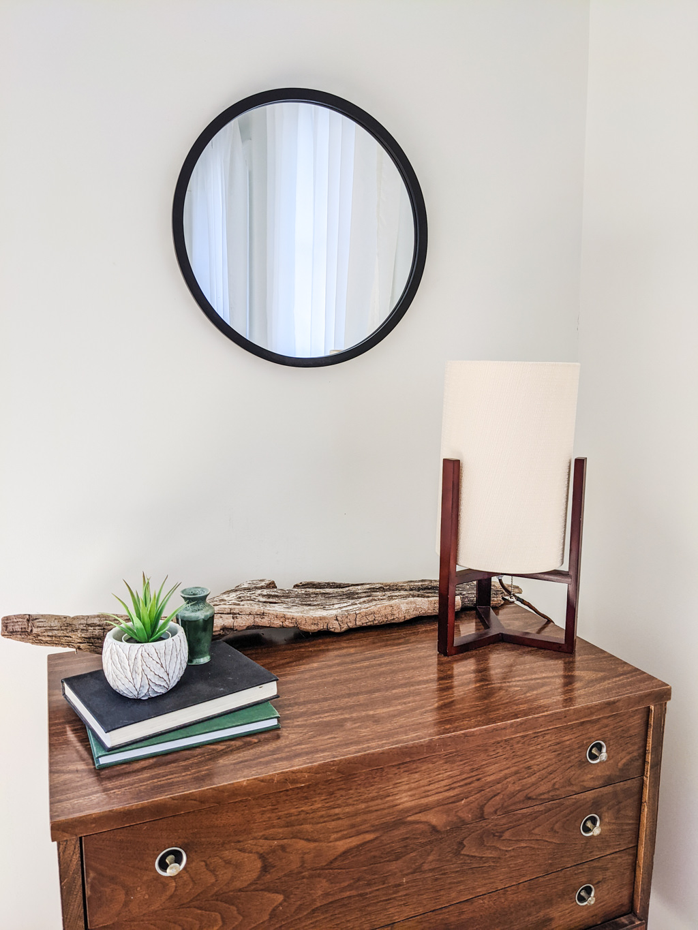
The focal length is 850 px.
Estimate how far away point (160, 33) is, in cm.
126.9
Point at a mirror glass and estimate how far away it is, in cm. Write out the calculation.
Pixel: (298, 229)
Endpoints: (262, 105), (335, 354)
Apparent span = sqrt((335 - 262)**2 + (354 - 105)**2) = 259 px
True span ~ 41.9 cm
Depth = focal length * true span / apparent span = 850 * 41.9 / 259 = 137.5 cm
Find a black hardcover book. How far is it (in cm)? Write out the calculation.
Pixel: (172, 705)
Endpoints: (78, 715), (277, 679)
Apparent span = sqrt((277 - 78)**2 + (715 - 679)**2) = 202 px
True span ~ 23.5 cm
Depth = focal length * true span / apparent span = 850 * 23.5 / 202 = 98.9 cm
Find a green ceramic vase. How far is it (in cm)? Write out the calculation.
Pixel: (196, 623)
Endpoints: (193, 588), (200, 664)
Apparent span = sqrt((200 - 193)**2 + (664 - 588)**2) = 76 px
True span ~ 9.8 cm
Depth = focal length * true span / apparent span = 850 * 9.8 / 76 = 109.6 cm
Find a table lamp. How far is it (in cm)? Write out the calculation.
Pixel: (506, 490)
Endpoints: (501, 641), (514, 362)
Apparent span = sqrt((514 - 501)**2 + (641 - 362)**2) = 279 px
True span ~ 38.7 cm
Depth = focal length * true span / apparent span = 850 * 38.7 / 279 = 117.9 cm
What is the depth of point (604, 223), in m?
1.529
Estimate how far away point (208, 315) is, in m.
1.331
